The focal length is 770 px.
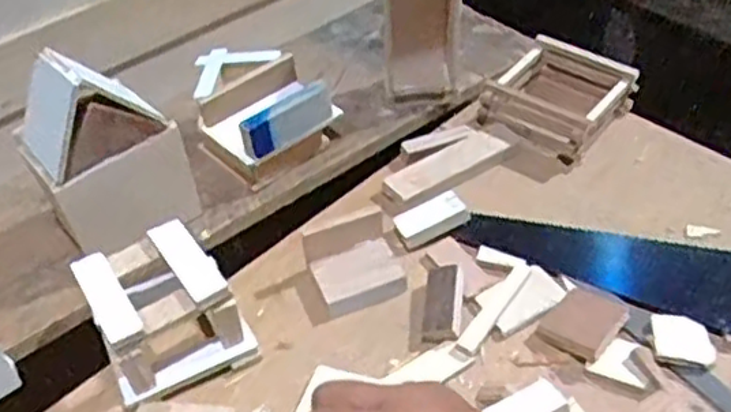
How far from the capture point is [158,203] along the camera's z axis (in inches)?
26.06

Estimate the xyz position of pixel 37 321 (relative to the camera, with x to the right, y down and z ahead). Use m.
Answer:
(-0.278, 0.098, 0.652)

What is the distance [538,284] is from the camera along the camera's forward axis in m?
0.650

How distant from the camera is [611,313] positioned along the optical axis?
0.606 meters

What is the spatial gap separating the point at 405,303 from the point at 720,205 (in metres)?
0.316

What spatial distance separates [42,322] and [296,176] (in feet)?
0.880

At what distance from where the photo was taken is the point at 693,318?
614mm

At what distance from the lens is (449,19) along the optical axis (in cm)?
83.1

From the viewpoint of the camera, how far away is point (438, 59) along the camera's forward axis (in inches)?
33.82

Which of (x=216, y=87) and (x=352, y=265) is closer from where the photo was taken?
(x=352, y=265)

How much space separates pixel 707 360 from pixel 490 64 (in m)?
0.444

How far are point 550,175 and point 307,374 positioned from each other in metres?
0.331

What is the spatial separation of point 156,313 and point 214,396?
8.8 cm

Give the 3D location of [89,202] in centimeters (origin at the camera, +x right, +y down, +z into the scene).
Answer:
(-22.5, -0.3, 62.6)

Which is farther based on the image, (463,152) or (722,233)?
(463,152)

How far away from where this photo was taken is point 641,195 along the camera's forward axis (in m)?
0.728

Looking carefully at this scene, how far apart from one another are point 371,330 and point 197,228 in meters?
0.197

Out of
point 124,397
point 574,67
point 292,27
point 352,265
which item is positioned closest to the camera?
point 124,397

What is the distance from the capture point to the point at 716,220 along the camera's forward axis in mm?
700

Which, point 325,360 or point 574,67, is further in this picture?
point 574,67

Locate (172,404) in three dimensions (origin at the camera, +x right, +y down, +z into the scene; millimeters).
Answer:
(-145, 150, 580)

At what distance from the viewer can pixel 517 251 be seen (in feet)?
2.228

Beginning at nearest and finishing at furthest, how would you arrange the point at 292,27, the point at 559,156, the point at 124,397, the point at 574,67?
the point at 124,397, the point at 559,156, the point at 574,67, the point at 292,27
